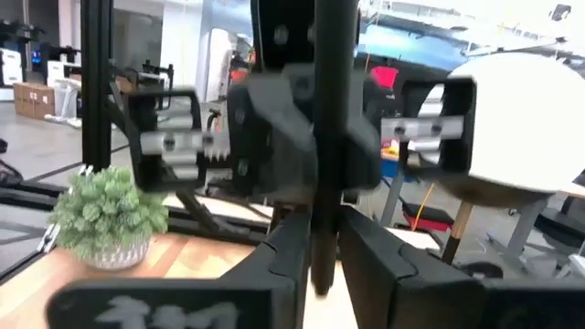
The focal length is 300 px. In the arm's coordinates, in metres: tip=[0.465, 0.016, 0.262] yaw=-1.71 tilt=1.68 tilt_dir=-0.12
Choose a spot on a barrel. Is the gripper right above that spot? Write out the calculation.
Barrel: at (331, 137)
Going straight down, the gripper lands at: (319, 232)
Error right in the picture ≈ -0.004 m
Error up in the picture ≈ -0.008 m (measured in the arm's xy plane; from this camera angle, the point appears above the landing spot)
Picture right, in the arm's axes = (cos(yaw), sin(yaw)) = (cos(-1.71), sin(-1.71)) = (-0.139, -0.990)
Picture up, in the arm's axes = (-sin(yaw), cos(yaw)) = (0.990, -0.139)
Move = error right · picture right + error up · picture up = -0.004 · (-0.139, -0.990) + (-0.008) · (0.990, -0.139) = (-0.007, 0.005) m
Target = tip + move = (0.465, 0.016) + (-0.007, 0.005) = (0.458, 0.021) m
Distance to move = √((-0.007)² + 0.005²) = 0.009 m
Lined up (within 0.02 m)? 0.009 < 0.02, so yes
